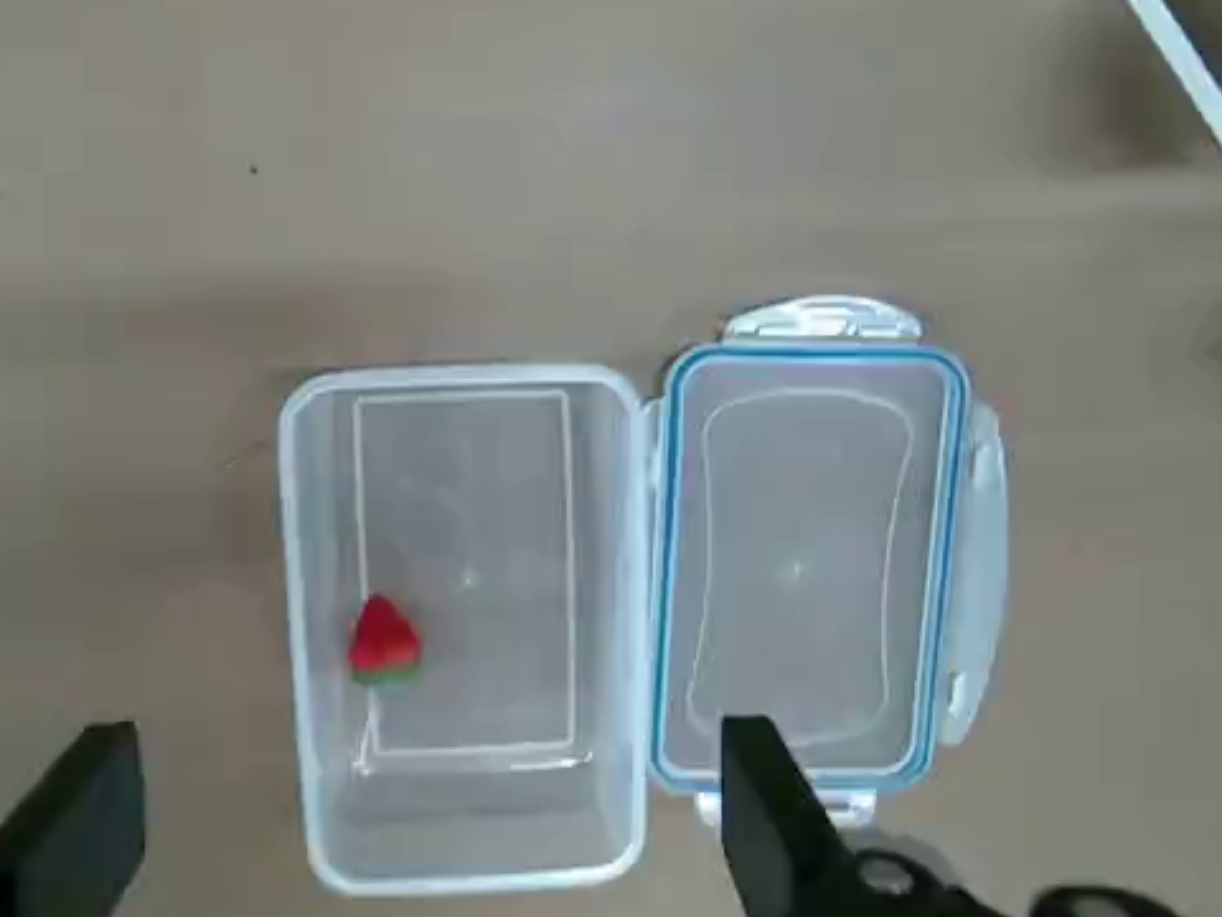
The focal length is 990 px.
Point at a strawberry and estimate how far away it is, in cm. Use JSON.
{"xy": [387, 641], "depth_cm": 41.2}
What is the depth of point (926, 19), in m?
0.389
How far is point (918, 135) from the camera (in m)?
0.397
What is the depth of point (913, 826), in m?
0.447
